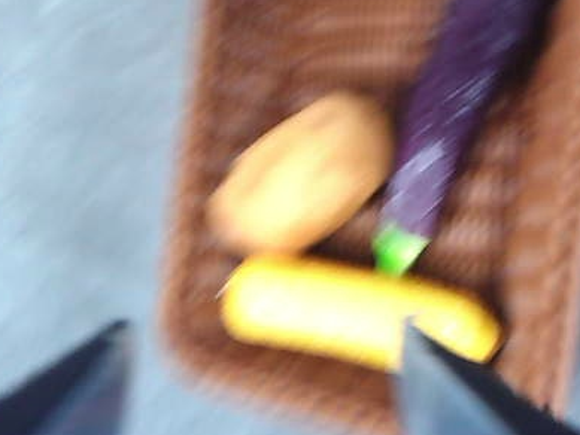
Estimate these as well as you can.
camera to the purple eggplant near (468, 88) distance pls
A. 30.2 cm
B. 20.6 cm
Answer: A.
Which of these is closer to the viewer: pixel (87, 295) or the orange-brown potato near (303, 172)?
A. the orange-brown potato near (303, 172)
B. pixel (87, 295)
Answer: A.
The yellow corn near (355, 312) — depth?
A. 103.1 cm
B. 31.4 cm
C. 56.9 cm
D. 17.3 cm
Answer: B.
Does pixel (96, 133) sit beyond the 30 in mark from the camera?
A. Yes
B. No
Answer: B.
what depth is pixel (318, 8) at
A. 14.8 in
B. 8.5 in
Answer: A.
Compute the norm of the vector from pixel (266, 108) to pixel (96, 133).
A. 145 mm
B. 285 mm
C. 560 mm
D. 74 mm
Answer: A.
